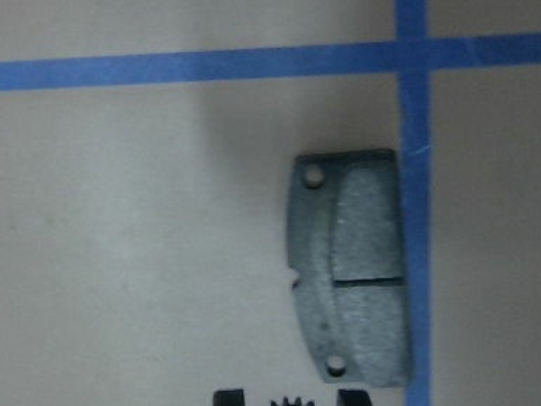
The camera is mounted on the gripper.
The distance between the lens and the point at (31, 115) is 22.8 centimeters.
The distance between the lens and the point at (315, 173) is 22.6 centimeters.
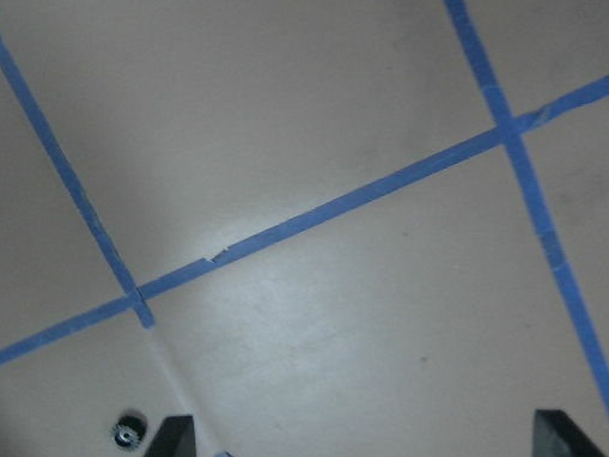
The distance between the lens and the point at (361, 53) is 30.2 centimeters.
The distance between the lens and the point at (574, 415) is 33.9 centimeters.
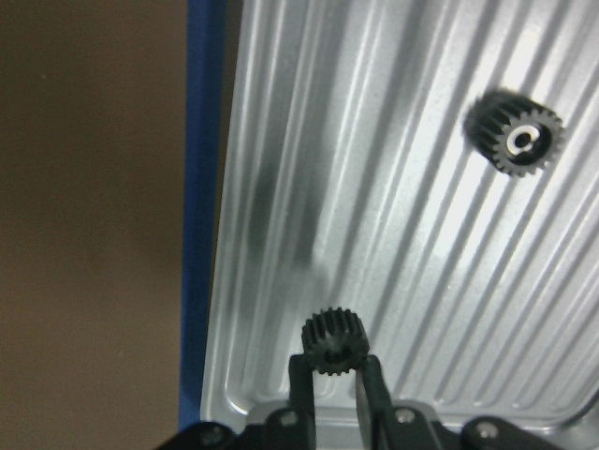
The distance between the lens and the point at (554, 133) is 12.5 centimeters.
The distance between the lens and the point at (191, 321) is 16.8 centimeters.
